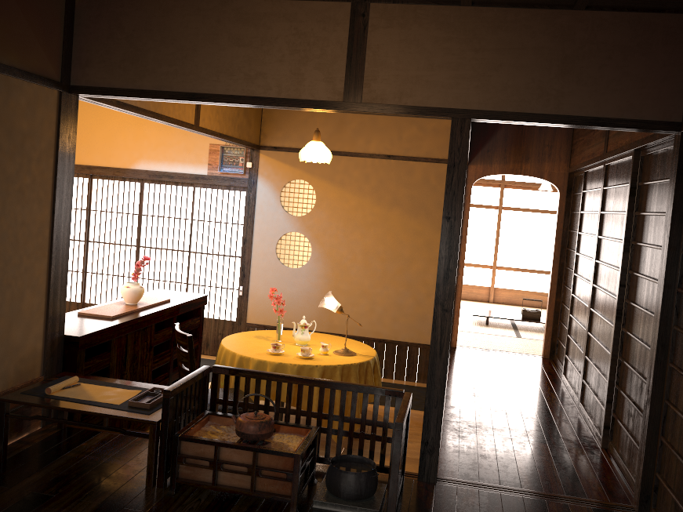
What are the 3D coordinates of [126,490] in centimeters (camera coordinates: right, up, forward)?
(-106, -115, 344)

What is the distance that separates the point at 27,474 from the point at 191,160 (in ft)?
16.6

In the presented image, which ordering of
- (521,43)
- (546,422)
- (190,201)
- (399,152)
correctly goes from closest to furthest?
1. (521,43)
2. (546,422)
3. (399,152)
4. (190,201)

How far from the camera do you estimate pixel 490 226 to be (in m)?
15.8

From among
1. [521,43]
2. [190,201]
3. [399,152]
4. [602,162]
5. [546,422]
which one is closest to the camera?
[521,43]

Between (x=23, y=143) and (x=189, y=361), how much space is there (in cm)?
177

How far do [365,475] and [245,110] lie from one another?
4816mm

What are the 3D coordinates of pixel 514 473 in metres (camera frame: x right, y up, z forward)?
(1.02, -1.27, 4.11)

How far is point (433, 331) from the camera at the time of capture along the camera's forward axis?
12.5 ft

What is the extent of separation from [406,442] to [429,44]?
7.06ft

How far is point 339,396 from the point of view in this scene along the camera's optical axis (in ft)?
17.4

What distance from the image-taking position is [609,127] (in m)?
3.58

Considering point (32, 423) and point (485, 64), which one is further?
point (32, 423)

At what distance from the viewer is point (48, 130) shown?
3.95 meters

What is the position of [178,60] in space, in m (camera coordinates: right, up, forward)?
(-0.94, 1.12, 3.97)

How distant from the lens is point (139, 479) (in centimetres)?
358

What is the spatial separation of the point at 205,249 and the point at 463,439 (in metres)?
6.19

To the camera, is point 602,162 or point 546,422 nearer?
point 546,422

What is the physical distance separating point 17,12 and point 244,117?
149 inches

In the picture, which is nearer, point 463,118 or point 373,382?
point 463,118

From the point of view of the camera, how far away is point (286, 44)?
3858 mm

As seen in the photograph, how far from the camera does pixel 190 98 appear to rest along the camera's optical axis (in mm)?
3967

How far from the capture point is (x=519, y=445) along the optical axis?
15.1 ft
